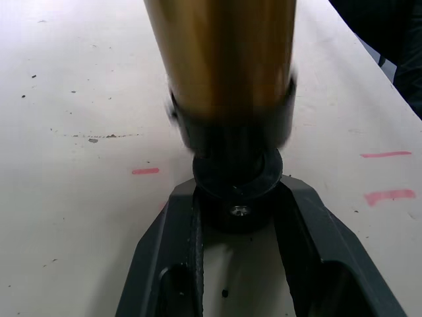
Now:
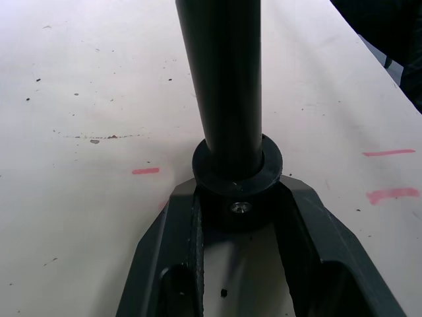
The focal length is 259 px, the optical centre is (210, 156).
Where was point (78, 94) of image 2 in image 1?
[75, 92]
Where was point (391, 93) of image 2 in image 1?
[388, 95]
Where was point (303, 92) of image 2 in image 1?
[302, 92]
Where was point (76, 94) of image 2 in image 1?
[73, 92]
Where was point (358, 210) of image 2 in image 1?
[356, 211]
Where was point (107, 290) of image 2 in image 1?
[108, 291]
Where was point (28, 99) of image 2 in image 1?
[23, 96]
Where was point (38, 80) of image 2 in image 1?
[34, 76]
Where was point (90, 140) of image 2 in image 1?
[88, 140]
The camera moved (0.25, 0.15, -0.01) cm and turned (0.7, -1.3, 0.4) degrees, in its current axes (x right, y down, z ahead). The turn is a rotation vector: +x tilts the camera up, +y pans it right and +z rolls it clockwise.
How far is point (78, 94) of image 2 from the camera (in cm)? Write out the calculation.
Same point in image 1: (75, 92)
Lens distortion: small
With the camera's turn undone = (75, 92) rotated by (-0.7, 1.3, -0.4) degrees = (82, 97)
Disparity in x = 82 - 78 = 4 px, too small to triangulate
Depth ≈ 14.1 cm
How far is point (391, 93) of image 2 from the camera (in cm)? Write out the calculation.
Same point in image 1: (388, 95)
Lens distortion: small
With the camera's turn undone = (388, 95) rotated by (-0.7, 1.3, -0.4) degrees = (396, 96)
Disparity in x = 396 - 391 = 5 px, too small to triangulate
Depth ≈ 14.0 cm
